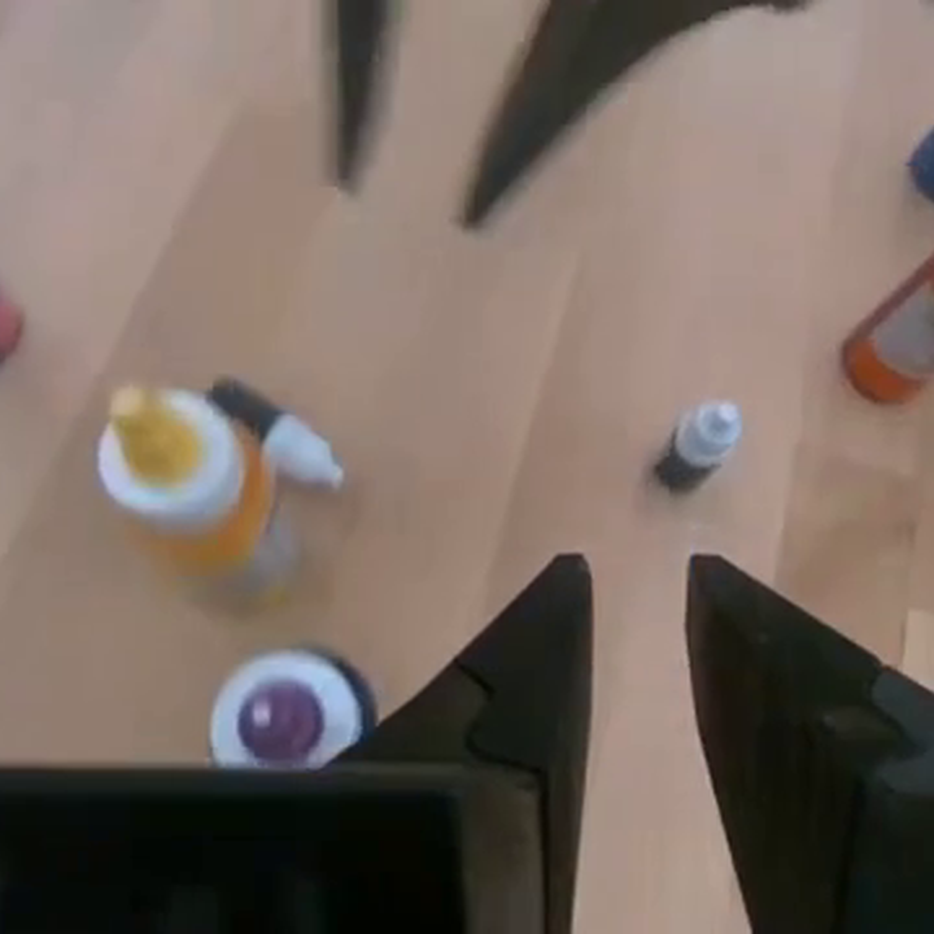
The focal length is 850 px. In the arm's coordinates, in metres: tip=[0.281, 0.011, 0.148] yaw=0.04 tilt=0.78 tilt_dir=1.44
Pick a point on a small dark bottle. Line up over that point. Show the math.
Small dark bottle: pixel (709, 426)
Where the gripper would land: (489, 731)
Offset right in the image: about 0.061 m
Offset up in the image: about 0.087 m
Image right, in the arm's axes = (cos(yaw), sin(yaw)) = (cos(0.04), sin(0.04)) = (0.999, 0.040)
Image up, in the arm's axes = (-sin(yaw), cos(yaw)) = (-0.040, 0.999)
Move = offset right * image right + offset up * image up = 0.061 * (0.999, 0.040) + 0.087 * (-0.040, 0.999) = (0.057, 0.089) m
Goal = tip + move = (0.281, 0.011) + (0.057, 0.089) = (0.338, 0.100) m
Length of the move = sqrt(0.057^2 + 0.089^2) = 0.106 m
Already lined up (within 0.02 m)? 0.106 >= 0.02, so no
